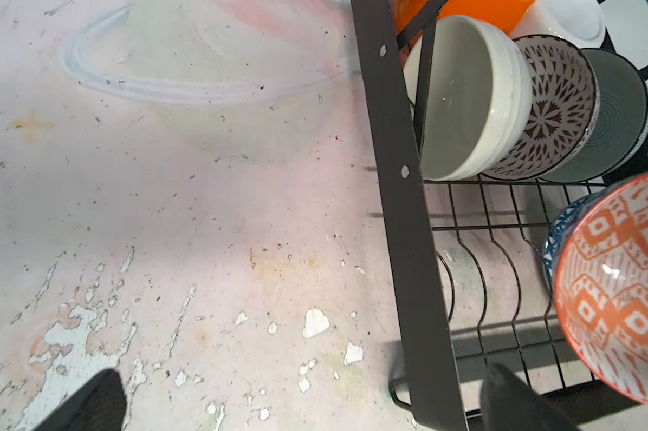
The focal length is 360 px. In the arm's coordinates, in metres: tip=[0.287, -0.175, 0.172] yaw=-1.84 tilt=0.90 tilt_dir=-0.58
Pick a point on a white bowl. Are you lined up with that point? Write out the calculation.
White bowl: at (480, 91)
Spot straight below the gripper: (211, 338)
Error right in the picture ≈ 0.142 m
Error up in the picture ≈ 0.138 m
Picture right, in the arm's axes = (cos(yaw), sin(yaw)) = (cos(-1.84), sin(-1.84)) = (-0.266, -0.964)
Picture up, in the arm's axes = (-sin(yaw), cos(yaw)) = (0.964, -0.266)
Move = error right × picture right + error up × picture up = 0.142 × (-0.266, -0.964) + 0.138 × (0.964, -0.266) = (0.095, -0.174) m
Target = tip + move = (0.287, -0.175) + (0.095, -0.174) = (0.382, -0.349) m
Length of the move = √(0.095² + (-0.174)²) = 0.198 m
Lined up (within 0.02 m)? 0.198 ≥ 0.02, so no
